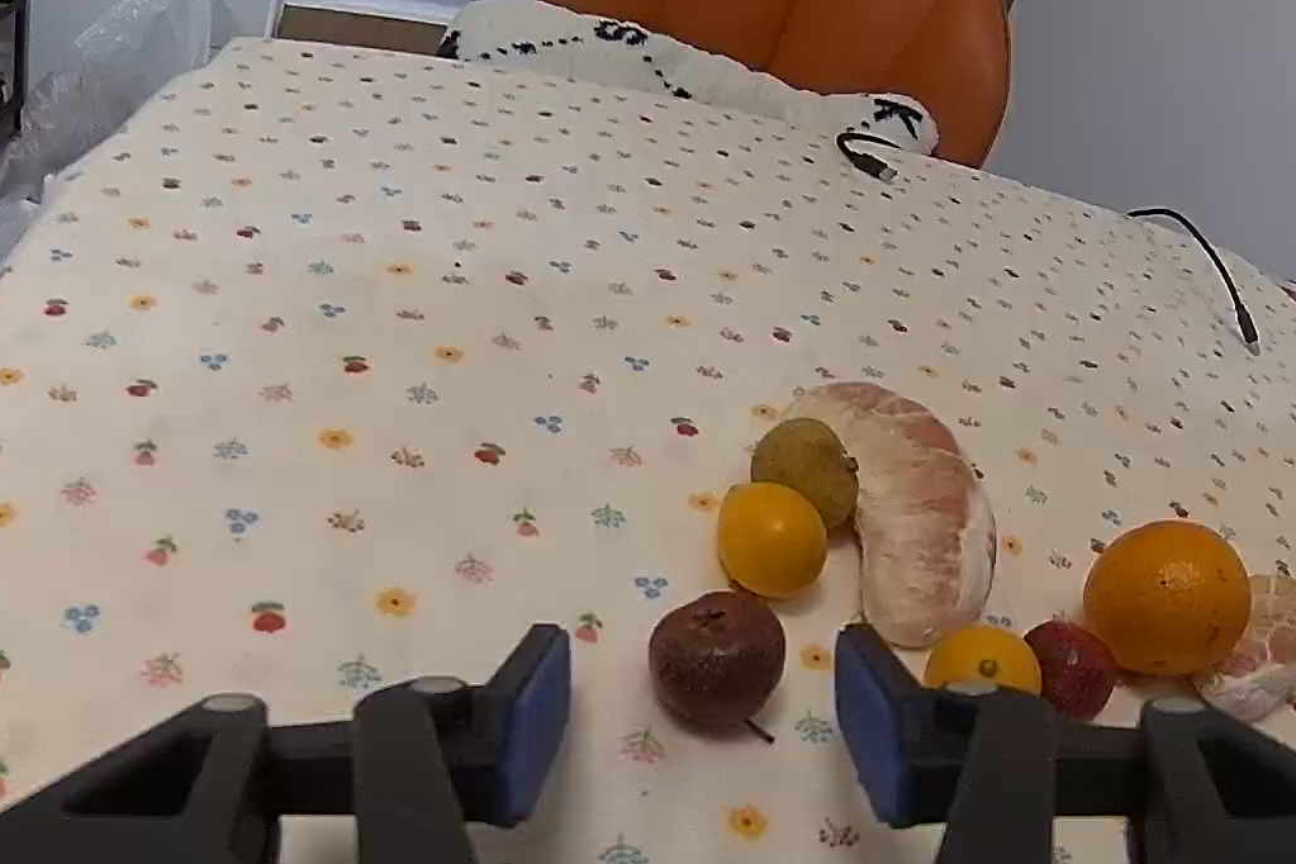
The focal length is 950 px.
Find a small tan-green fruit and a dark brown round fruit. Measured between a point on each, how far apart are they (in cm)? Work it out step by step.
Small tan-green fruit: at (798, 452), depth ≈ 22.4 cm
Dark brown round fruit: at (715, 653), depth ≈ 16.9 cm
Gap in the image plane ≈ 4.0 cm
Depth gap = 22.4 − 16.9 = 5.5 cm
Distance = √(gap in the image plane² + depth gap²) = √(4.0² + 5.5²) = 6.8 cm
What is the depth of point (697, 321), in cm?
30.7
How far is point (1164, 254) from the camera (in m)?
0.584
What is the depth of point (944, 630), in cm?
20.8
